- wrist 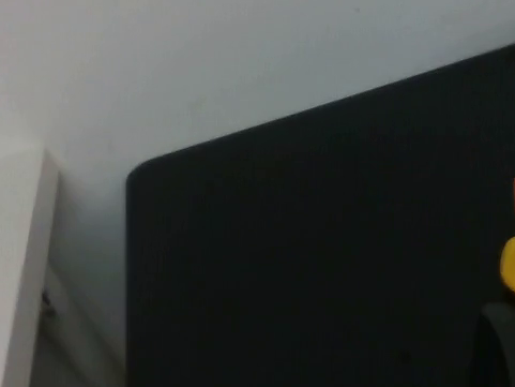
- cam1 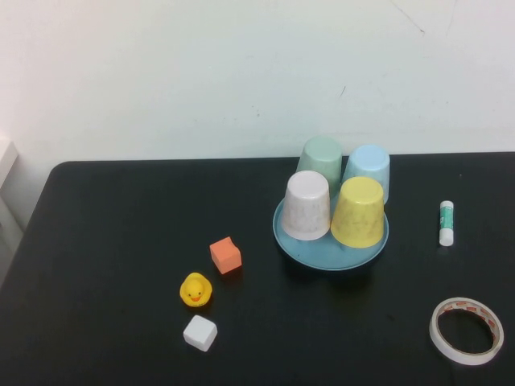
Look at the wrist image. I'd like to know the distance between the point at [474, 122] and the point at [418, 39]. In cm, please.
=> about 14.1 cm
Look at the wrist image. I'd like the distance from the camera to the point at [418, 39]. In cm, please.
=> about 76.7 cm
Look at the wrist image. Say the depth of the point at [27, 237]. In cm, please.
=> about 65.3 cm
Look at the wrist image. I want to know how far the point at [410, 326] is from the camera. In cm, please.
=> about 49.9 cm
